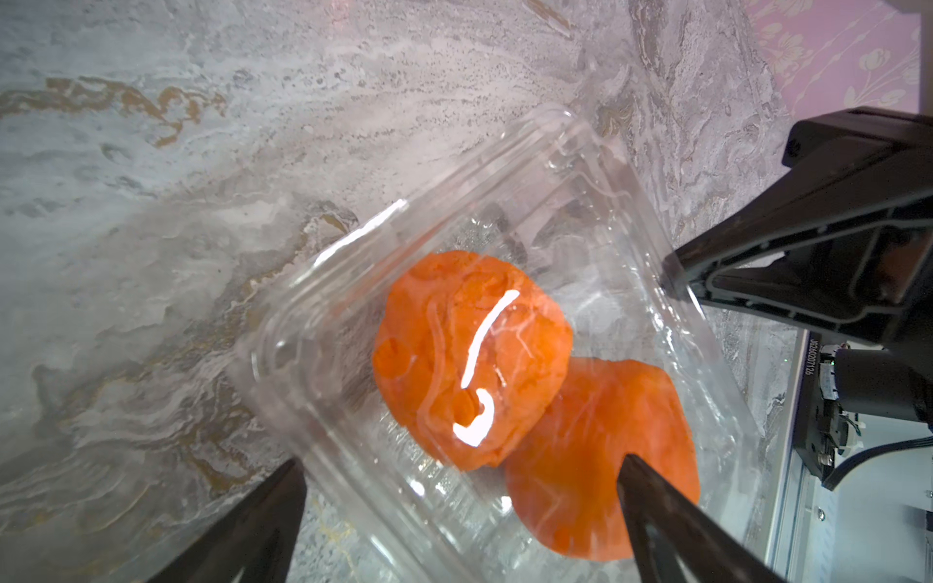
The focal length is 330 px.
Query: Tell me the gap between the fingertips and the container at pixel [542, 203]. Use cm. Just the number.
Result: 14.5
